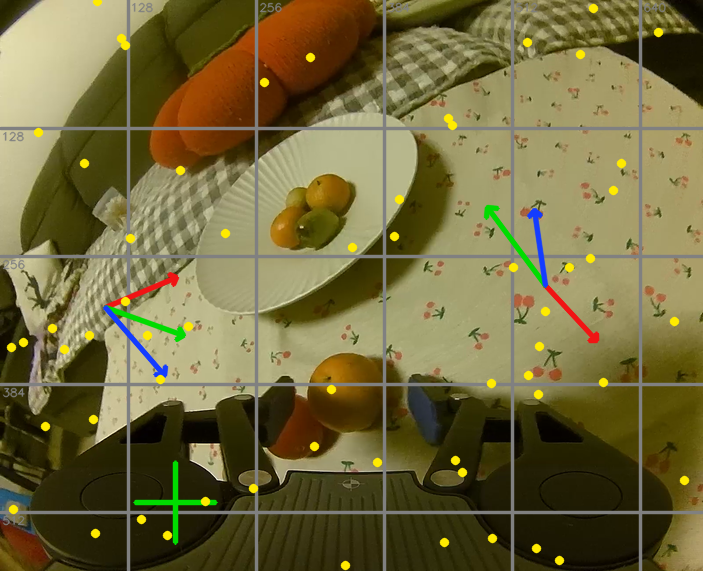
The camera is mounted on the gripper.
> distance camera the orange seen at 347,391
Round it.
about 6 inches
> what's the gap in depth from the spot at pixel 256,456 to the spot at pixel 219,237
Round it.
about 9 inches
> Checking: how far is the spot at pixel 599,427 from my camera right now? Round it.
about 4 inches
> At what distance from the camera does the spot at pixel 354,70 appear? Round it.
about 12 inches
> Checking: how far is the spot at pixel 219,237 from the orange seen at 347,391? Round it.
about 8 inches
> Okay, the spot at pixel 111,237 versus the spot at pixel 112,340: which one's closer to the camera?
the spot at pixel 112,340
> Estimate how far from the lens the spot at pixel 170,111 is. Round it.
about 12 inches
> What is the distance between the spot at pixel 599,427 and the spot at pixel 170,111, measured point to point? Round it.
about 19 inches
